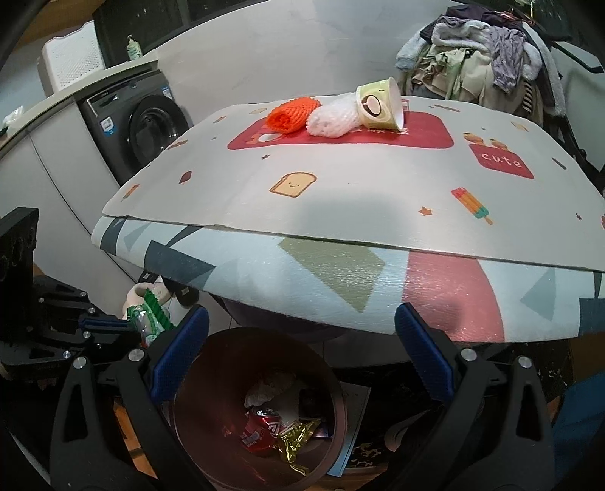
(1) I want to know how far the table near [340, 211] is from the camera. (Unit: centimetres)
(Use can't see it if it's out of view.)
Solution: 20.4 cm
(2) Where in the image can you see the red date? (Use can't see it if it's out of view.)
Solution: can't see it
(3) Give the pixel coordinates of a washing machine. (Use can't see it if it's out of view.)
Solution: [139, 125]
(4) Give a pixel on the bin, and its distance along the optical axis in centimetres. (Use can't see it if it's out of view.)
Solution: [212, 351], 31.3 cm
